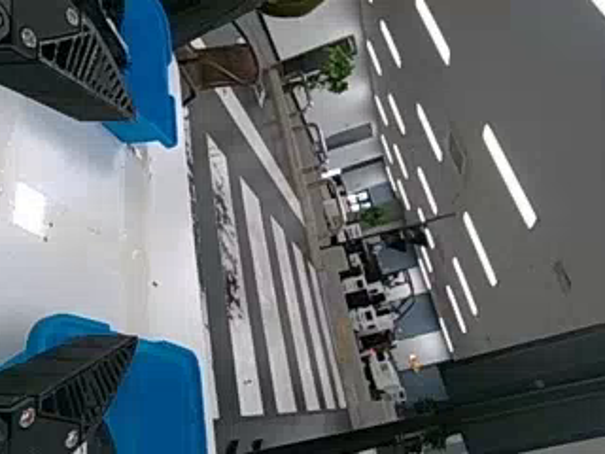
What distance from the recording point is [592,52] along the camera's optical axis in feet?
8.94

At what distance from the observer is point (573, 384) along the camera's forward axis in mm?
1412

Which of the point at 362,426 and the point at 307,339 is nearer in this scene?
the point at 307,339

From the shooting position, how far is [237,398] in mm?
2552

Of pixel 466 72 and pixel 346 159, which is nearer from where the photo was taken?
pixel 466 72

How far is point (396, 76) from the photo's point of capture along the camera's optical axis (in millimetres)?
7330

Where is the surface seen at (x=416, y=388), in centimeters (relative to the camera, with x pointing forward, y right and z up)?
(1116.4, 305.1, -434.7)

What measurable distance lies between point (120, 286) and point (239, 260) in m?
2.89

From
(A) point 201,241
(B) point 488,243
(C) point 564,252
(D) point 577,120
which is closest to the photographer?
(A) point 201,241

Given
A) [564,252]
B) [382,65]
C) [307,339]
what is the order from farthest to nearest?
[382,65] → [307,339] → [564,252]

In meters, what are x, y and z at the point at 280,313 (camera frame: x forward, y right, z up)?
(4.112, -0.224, -0.862)

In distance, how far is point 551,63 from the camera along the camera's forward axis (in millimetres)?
3222

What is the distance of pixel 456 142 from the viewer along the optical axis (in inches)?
248.29

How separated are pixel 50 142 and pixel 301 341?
445.2 centimetres

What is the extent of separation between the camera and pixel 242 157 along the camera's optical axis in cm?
452.1

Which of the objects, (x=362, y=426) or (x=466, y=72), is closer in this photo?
(x=466, y=72)

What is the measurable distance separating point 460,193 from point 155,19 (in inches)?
265.03

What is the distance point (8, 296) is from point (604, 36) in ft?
10.83

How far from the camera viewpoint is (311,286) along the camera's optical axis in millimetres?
6221

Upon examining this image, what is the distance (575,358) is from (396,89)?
6470mm

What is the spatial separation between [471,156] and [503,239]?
1214mm

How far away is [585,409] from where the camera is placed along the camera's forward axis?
1455 mm

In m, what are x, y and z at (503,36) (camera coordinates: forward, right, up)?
(3.812, 1.834, 1.740)
